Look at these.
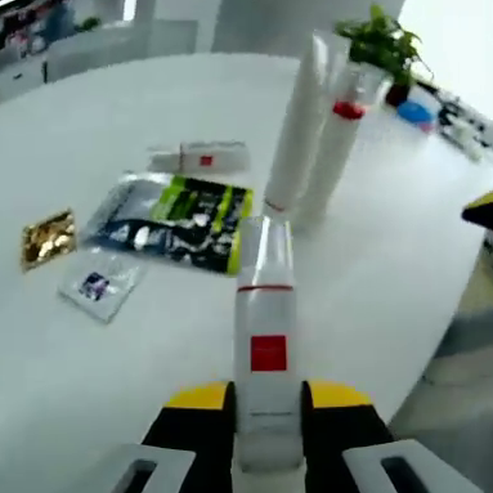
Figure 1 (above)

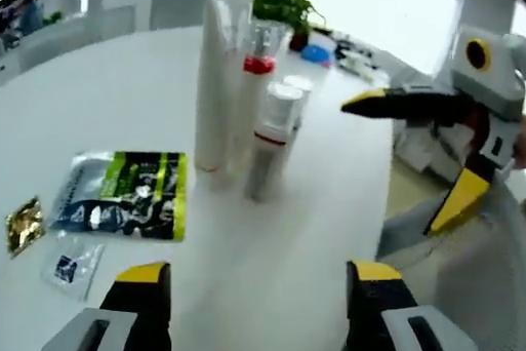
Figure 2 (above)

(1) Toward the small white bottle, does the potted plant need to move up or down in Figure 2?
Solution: down
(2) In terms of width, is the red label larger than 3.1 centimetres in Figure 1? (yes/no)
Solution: No
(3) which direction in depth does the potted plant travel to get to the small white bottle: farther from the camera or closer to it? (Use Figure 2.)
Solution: closer
